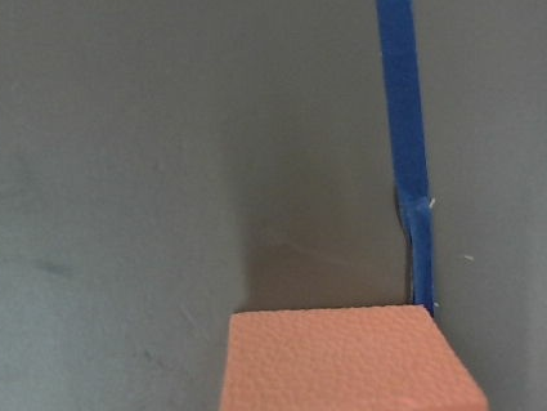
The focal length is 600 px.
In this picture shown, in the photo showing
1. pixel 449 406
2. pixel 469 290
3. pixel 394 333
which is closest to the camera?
pixel 449 406

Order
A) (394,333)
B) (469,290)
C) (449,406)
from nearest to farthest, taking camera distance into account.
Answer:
(449,406), (394,333), (469,290)

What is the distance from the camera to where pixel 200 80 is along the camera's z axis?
0.169 metres

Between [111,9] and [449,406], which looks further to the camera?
[111,9]

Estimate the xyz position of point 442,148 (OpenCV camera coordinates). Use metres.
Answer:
(0.049, -0.016, 0.175)

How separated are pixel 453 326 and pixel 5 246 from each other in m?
0.137

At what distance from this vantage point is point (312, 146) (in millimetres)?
173

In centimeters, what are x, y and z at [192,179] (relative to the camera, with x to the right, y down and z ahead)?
(-2.3, -0.7, 17.4)

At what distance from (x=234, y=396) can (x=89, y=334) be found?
6.8 centimetres

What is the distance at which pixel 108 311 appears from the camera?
0.180m

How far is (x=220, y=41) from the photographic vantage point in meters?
0.168

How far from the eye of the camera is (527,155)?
17.6cm

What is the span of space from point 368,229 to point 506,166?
4.5 centimetres

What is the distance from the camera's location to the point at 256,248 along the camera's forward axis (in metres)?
0.178

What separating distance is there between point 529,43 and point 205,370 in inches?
5.35

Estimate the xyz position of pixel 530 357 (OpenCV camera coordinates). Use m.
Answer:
(0.083, 0.049, 0.188)

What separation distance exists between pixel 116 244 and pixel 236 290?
0.038 metres

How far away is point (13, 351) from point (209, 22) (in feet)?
0.371

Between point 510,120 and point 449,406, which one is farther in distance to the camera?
point 510,120

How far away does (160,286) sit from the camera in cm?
17.9

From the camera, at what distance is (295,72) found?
0.557 feet

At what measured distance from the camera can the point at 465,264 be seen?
0.595ft

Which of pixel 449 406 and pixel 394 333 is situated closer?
pixel 449 406
